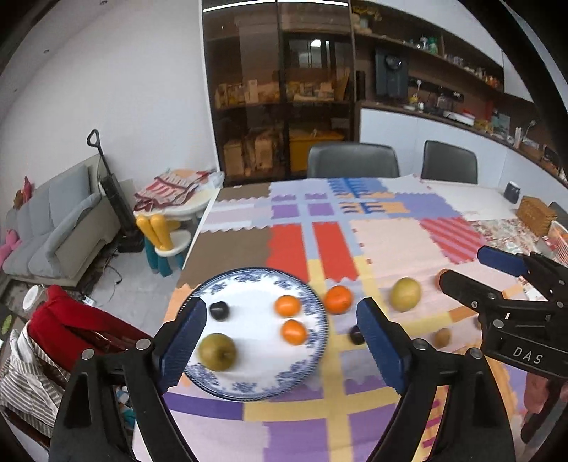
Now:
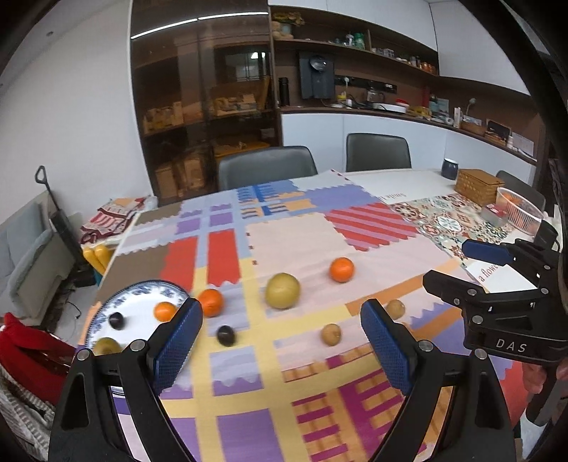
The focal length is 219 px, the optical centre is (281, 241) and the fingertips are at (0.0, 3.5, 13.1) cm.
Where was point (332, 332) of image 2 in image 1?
[445, 335]
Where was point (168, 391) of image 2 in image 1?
[293, 392]
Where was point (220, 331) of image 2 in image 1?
[355, 330]
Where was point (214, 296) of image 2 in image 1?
[346, 294]
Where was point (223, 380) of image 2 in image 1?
[356, 379]
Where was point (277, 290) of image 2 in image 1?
[404, 293]
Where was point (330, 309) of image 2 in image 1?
[438, 314]
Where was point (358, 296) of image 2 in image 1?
[457, 306]
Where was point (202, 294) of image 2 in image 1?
[333, 290]
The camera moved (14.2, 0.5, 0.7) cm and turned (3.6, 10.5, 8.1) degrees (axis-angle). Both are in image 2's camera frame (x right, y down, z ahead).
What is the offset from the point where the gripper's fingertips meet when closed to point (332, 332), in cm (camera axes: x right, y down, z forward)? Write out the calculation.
In image 1: (445, 335)
Lens distortion: too large to triangulate
Depth by eye ~ 23.9 cm
Right of the camera ~ 6.1 cm
Down from the camera ~ 10.7 cm
From the fingertips = (right, down, depth) - fingertips = (6.1, 10.7, 23.9) - (0.0, 3.5, 13.1) = (6.1, 7.2, 10.8) cm
If I closed now, would that point be between the fingertips? no
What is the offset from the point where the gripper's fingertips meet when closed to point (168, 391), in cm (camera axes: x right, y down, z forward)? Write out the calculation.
In image 1: (293, 392)
Lens distortion: too large to triangulate
Depth by eye ~ 19.4 cm
Right of the camera ~ -13.8 cm
Down from the camera ~ 18.2 cm
From the fingertips = (right, down, depth) - fingertips = (-13.8, 18.2, 19.4) - (0.0, 3.5, 13.1) = (-13.8, 14.7, 6.3) cm
If I closed now, would that point be between the fingertips? no
